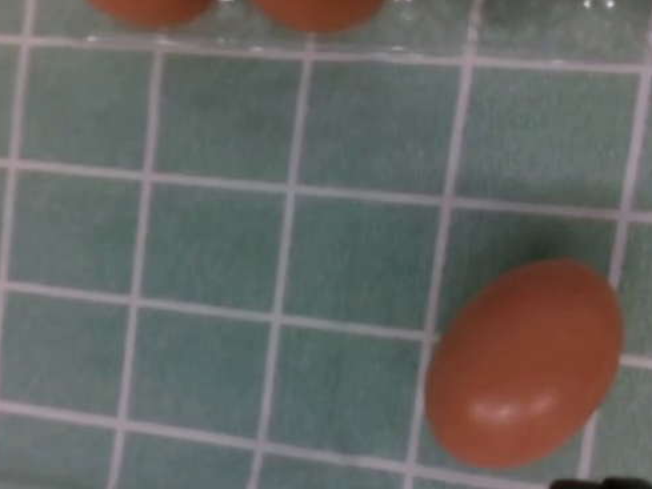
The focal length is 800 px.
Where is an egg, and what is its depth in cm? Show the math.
Position in the image: (524, 363)
Edge pixels: (443, 446), (607, 282)
Size in the image = √((607 − 443)² + (446 − 282)²) = 232 px
Real size ≈ 6.5 cm
Distance from the camera = focal length × real size / size in the image = 800 × 6.5 / 232 = 22.4 cm
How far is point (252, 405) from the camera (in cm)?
27.7
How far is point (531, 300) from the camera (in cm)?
21.9
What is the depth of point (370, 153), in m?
0.26
